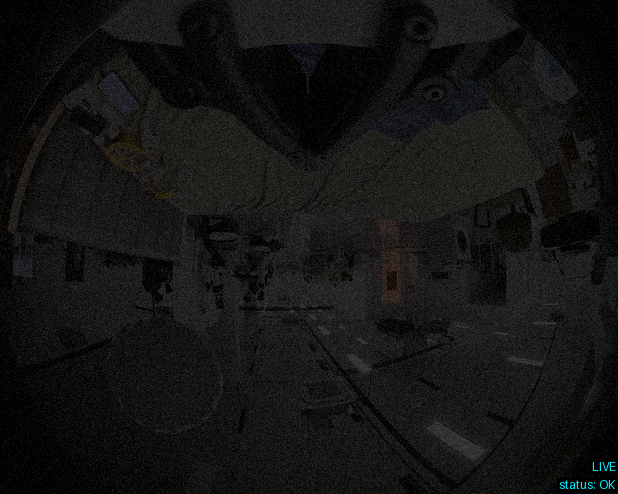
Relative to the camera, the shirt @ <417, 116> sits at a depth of 1.2 ft.
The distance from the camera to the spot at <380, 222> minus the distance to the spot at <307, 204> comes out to 7.4 ft.
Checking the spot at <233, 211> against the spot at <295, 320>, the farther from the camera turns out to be the spot at <295, 320>.
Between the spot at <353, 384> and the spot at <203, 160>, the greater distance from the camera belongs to the spot at <353, 384>.
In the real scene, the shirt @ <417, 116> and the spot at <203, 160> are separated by 2.4 ft, point to point.
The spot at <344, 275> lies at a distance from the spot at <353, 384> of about 13.3 ft.
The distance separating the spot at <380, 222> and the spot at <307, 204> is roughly 8.7 ft.
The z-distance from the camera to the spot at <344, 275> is 22.6 ft.
